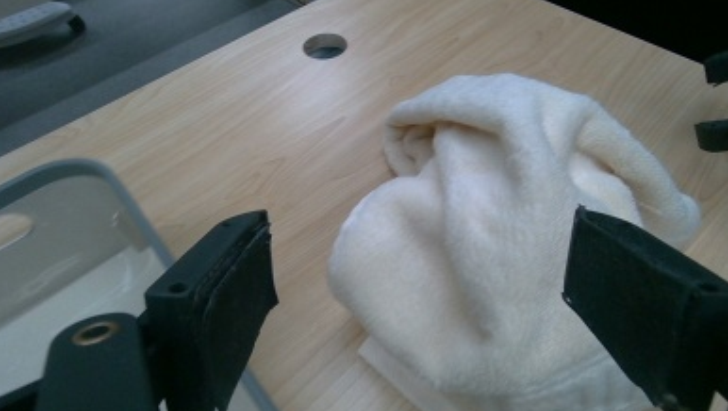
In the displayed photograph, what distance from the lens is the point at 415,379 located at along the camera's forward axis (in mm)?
243

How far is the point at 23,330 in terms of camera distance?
0.907ft

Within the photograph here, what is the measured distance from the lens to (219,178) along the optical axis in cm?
34.8

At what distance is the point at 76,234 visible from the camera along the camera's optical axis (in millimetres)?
275

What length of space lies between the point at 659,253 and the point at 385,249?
0.443ft

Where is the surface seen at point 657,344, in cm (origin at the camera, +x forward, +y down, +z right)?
(6.7, 2.4, 5.0)

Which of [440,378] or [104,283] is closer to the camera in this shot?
[440,378]

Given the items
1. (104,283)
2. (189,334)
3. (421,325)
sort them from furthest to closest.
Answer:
1. (104,283)
2. (421,325)
3. (189,334)

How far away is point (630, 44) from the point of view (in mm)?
427

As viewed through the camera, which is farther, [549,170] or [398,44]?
[398,44]

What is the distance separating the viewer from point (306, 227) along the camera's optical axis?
0.31 meters

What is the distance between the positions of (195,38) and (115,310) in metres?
1.45

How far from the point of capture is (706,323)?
0.199 feet

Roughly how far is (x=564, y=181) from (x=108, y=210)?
272 millimetres

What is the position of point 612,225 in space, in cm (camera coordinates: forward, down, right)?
(8.4, 0.4, 5.2)

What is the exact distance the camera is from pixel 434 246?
7.55 inches

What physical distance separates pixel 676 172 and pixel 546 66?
160mm

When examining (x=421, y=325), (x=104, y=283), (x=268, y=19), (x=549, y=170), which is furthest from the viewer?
(x=268, y=19)

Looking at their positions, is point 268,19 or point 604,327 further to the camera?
point 268,19

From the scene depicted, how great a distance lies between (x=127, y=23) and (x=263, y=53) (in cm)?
145.3

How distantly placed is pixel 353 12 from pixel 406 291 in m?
0.40

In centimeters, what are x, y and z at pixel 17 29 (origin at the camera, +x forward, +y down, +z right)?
(138.9, -58.6, -114.8)

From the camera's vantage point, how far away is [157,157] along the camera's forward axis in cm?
36.5
